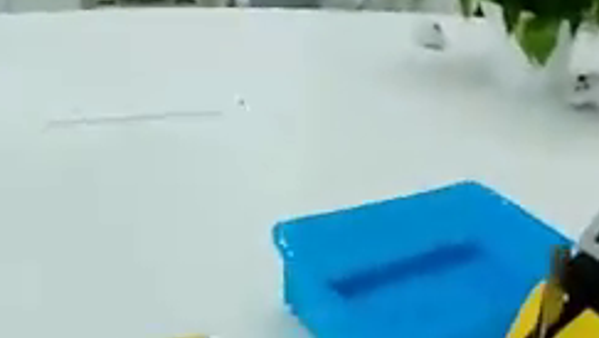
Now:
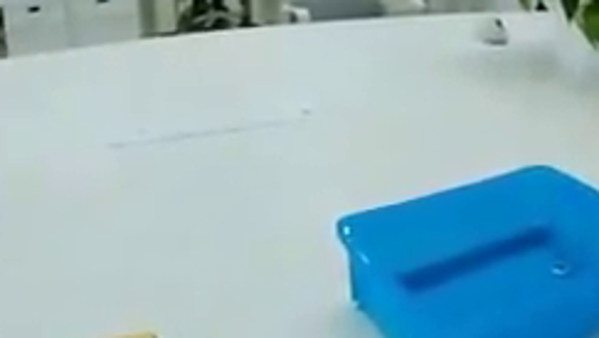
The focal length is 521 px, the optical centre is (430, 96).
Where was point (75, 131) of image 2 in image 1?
[12, 105]
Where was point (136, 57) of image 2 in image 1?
[82, 29]
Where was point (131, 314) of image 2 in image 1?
[79, 307]
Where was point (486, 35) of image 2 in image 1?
[424, 39]
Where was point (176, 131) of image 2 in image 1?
[113, 114]
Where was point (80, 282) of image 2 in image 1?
[18, 269]
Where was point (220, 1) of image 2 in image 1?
out of view
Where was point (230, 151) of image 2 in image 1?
[166, 140]
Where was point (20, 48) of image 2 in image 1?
out of view
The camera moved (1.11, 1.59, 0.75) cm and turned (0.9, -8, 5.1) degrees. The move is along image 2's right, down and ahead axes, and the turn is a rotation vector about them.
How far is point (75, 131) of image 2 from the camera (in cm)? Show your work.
Same point in image 1: (12, 105)
Lens distortion: too large to triangulate
Depth ≈ 51.0 cm
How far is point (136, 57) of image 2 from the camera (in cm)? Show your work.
Same point in image 1: (82, 29)
Lens distortion: too large to triangulate
Depth ≈ 83.4 cm
